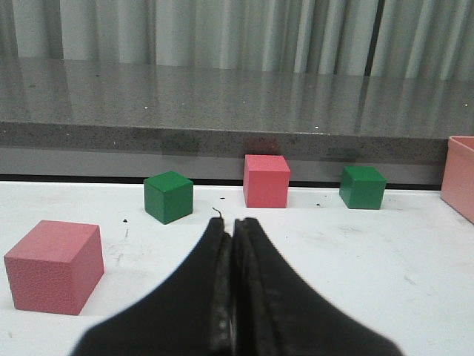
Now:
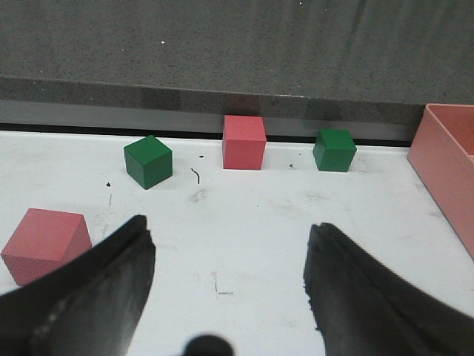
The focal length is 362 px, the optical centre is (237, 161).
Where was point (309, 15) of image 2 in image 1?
[317, 89]
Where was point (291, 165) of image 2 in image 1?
[318, 204]
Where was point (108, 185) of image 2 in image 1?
[125, 221]
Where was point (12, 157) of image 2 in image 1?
[27, 200]
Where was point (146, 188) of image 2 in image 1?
[165, 223]
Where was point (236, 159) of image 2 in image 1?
[260, 194]
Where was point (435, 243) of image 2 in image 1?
out of view
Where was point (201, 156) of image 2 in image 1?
[222, 198]
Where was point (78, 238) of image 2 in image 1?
[91, 249]
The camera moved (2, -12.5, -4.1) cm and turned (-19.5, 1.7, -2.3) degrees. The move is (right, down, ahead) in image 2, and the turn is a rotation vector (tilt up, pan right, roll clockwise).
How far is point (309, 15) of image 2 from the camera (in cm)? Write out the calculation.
In image 1: (317, 89)
Lens distortion: small
Without the rotation = (317, 89) rotated by (19.5, -1.7, 2.3) degrees = (322, -50)
Parallax in y = -50 - 15 = -65 px
Pixels from centre = -50 - 161 = -211 px
Depth = (focal length × move down - pixels from centre × move ahead) / parallax = (362 × (-12.5) - (-211) × (-4.1)) / (-65) = (-4525 - 865.1) / (-65) = -5390.1 / (-65) = 82.9 cm
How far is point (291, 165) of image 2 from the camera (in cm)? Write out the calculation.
In image 1: (318, 204)
Lens distortion: small
Without the rotation = (318, 204) rotated by (19.5, -1.7, 2.3) degrees = (309, 82)
Parallax in y = 82 - 165 = -83 px
Pixels from centre = 82 - 161 = -79 px
Depth = (focal length × move down - pixels from centre × move ahead) / parallax = (362 × (-12.5) - (-79) × (-4.1)) / (-83) = (-4525 - 323.9) / (-83) = -4848.9 / (-83) = 58.4 cm
